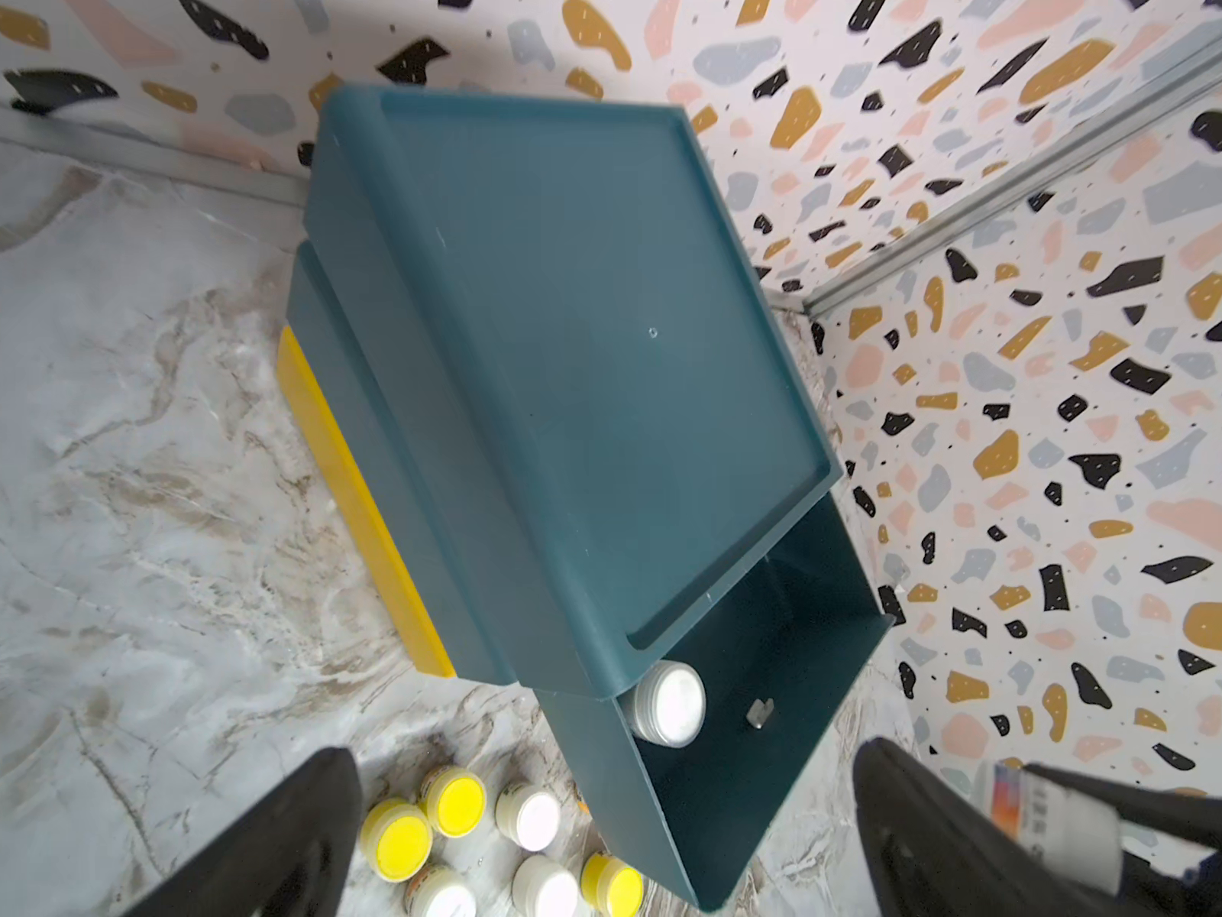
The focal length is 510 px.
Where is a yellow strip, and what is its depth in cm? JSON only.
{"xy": [295, 374], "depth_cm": 28.9}
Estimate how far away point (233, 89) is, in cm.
32.0
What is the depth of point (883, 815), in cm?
8.5
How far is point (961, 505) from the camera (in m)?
0.670
